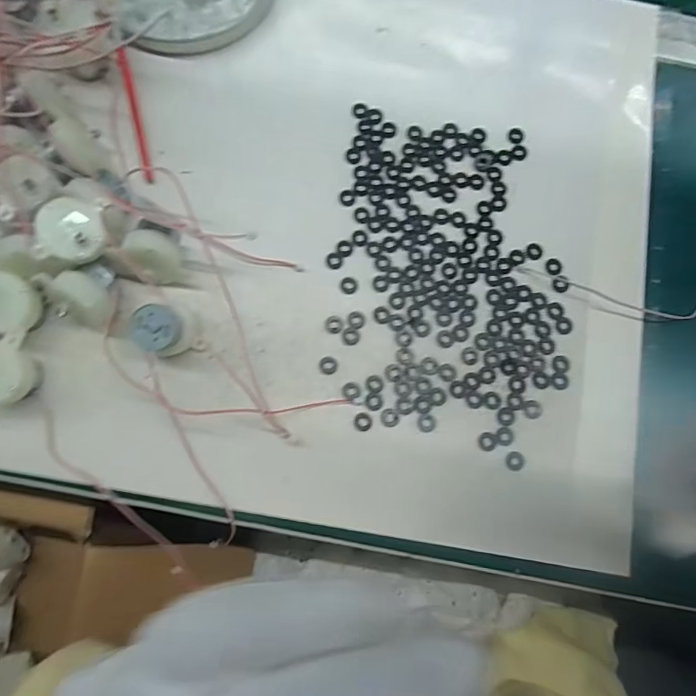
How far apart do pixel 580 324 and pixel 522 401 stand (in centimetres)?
6.2

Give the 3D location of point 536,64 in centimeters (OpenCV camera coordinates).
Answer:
(12.7, -19.1, 32.2)

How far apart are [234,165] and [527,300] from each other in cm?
20.0

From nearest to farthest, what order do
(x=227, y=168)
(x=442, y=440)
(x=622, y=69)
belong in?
(x=442, y=440)
(x=227, y=168)
(x=622, y=69)

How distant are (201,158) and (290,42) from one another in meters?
0.101

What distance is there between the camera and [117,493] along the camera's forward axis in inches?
9.46

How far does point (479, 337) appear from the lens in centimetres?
27.7

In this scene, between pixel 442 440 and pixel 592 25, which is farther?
pixel 592 25

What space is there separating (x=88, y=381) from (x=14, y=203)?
104 millimetres

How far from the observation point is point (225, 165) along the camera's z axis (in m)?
0.289

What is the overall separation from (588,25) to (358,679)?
0.409 m

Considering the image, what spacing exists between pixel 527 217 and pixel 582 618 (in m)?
0.306

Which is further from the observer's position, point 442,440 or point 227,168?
point 227,168

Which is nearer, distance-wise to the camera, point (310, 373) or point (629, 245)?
point (310, 373)

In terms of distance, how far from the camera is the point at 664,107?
0.319 m

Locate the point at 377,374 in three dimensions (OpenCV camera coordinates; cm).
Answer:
(1.7, 1.6, 26.7)

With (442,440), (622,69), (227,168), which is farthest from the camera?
(622,69)

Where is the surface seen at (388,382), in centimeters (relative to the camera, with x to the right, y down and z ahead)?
(2.4, 2.1, 26.6)

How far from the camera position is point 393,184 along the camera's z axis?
29.3 centimetres

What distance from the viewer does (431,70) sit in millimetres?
311

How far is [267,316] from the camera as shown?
0.884 feet

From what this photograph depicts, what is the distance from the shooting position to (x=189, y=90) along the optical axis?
0.295 meters

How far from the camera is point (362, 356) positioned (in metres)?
0.268
